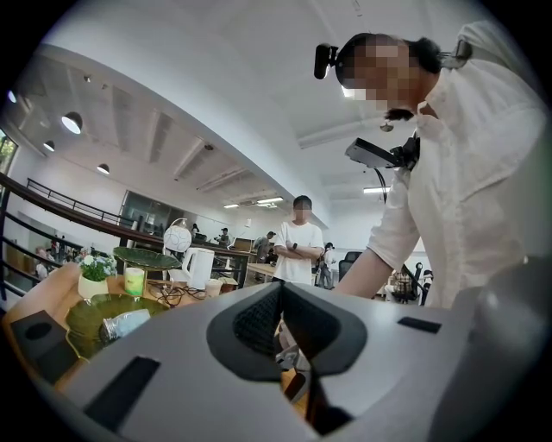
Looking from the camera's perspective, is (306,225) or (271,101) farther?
(271,101)

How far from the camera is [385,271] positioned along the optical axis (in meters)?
0.231

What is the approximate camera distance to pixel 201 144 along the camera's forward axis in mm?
2876

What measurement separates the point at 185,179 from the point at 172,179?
1.760 feet

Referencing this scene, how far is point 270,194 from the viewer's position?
15.780 ft

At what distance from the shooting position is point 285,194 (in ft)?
8.012

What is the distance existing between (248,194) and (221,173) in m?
1.383

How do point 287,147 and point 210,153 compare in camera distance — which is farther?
point 210,153

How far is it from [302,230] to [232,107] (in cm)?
178.4

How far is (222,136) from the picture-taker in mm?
1254

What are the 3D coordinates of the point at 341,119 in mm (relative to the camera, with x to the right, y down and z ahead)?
(1205, -1910, 1973)

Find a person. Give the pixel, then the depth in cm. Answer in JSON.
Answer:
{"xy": [297, 251], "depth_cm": 116.5}

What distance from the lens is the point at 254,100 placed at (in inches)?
63.27

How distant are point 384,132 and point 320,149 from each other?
1.392 metres

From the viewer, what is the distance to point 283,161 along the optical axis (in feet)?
7.317

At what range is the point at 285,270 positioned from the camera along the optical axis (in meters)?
1.185

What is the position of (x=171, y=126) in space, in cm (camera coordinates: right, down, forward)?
(-269.8, -237.5, 232.8)
